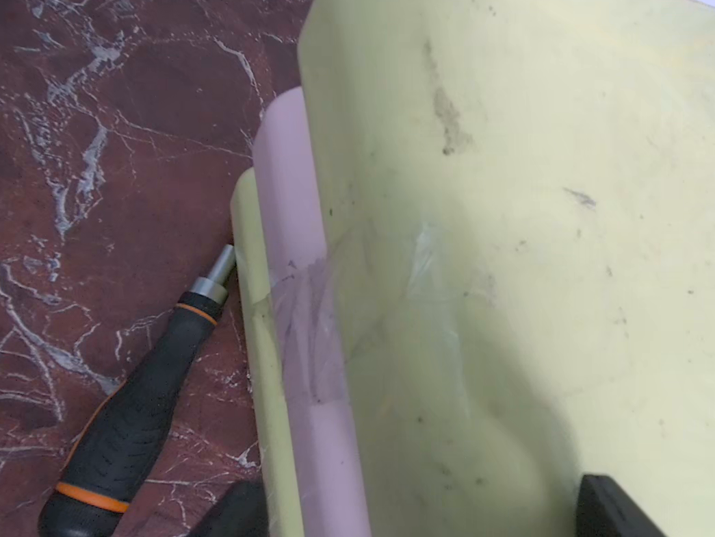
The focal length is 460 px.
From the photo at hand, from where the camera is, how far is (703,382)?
4.60 inches

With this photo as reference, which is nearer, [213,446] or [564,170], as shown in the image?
[564,170]

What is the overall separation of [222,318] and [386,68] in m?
0.222

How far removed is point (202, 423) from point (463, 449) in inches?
8.91

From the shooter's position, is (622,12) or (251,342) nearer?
(622,12)

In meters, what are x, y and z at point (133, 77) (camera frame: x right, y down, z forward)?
(-0.141, -0.116, 0.311)

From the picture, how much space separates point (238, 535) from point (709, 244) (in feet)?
0.482

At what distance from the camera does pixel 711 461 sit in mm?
112

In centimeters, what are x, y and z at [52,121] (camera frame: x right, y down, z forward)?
(-17.5, -8.1, 29.0)

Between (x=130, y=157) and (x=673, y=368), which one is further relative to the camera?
(x=130, y=157)

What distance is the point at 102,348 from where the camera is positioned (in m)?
0.276

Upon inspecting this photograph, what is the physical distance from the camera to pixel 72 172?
28.8 centimetres

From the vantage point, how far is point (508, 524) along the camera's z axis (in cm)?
9.0

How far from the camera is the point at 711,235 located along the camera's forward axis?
132mm

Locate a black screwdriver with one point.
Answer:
(139,411)

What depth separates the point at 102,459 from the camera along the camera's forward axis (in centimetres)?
23.7

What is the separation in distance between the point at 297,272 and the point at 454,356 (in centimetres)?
9.4

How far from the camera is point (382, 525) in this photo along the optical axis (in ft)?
0.343
